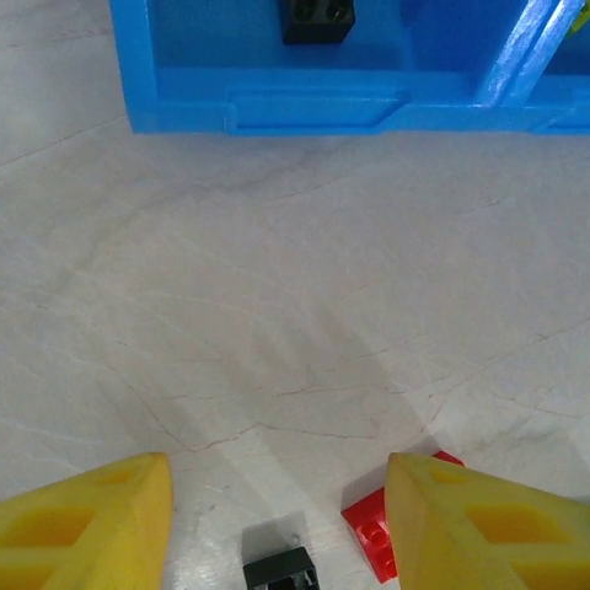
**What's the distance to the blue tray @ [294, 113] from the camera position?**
about 20.4 cm

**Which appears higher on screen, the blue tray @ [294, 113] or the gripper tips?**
the blue tray @ [294, 113]

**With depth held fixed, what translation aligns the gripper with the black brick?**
right: 0.3 cm, down: 13.8 cm

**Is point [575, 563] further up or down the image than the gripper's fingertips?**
down

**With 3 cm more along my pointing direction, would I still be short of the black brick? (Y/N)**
Y

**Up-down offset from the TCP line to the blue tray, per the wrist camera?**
up: 5.2 cm

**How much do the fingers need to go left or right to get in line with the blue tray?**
right: 0.8 cm

